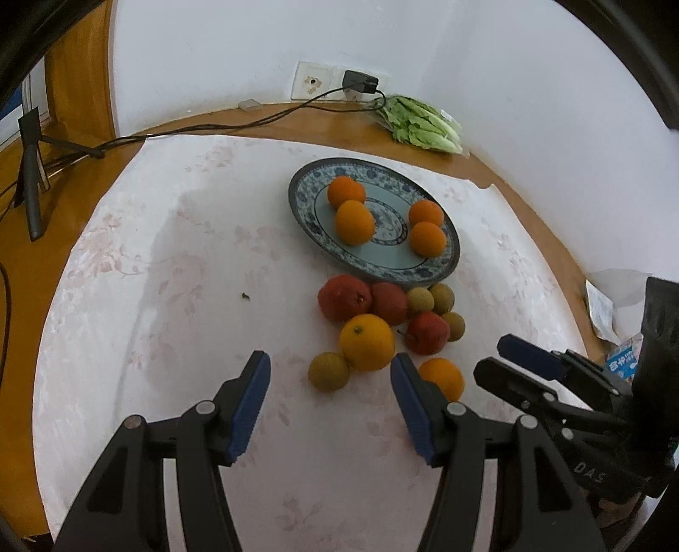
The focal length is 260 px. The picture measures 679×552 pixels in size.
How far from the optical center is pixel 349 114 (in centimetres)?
44.4

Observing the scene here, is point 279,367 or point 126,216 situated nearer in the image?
point 279,367

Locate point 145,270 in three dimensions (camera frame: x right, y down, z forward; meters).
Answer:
(-0.137, -0.015, 0.159)

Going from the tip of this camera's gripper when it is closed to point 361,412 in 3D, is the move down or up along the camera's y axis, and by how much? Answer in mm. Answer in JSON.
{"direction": "down", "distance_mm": 41}

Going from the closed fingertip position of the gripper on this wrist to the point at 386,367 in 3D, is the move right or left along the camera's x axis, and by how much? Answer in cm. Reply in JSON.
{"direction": "right", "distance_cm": 3.9}

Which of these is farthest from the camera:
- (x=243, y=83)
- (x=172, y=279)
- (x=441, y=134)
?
(x=441, y=134)

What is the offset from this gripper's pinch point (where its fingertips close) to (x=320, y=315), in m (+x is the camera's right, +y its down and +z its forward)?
(-0.006, -0.018, 0.049)

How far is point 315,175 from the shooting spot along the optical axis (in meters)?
0.251

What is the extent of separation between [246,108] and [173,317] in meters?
0.398

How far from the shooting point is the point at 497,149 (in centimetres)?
50.6

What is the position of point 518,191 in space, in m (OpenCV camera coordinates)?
(0.494, -0.261, 0.516)

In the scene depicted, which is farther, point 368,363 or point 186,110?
point 186,110

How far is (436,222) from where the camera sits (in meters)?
0.233

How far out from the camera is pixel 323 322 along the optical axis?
0.177m

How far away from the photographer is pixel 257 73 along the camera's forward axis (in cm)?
32.9

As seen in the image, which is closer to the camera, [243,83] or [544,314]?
[544,314]

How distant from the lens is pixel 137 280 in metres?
0.153

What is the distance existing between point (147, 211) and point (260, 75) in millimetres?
347

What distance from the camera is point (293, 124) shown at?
0.357m

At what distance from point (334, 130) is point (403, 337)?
0.357 meters

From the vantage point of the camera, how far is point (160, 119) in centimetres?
28.4

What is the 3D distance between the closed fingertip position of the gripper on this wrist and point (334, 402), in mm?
38

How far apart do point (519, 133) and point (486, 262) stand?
19.24 inches

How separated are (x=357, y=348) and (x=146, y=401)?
0.129 m

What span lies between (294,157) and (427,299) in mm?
232

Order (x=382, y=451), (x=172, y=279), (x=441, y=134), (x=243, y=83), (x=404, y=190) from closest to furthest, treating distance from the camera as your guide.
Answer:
(x=382, y=451), (x=172, y=279), (x=404, y=190), (x=243, y=83), (x=441, y=134)

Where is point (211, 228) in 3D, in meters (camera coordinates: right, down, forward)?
(-0.098, -0.051, 0.195)
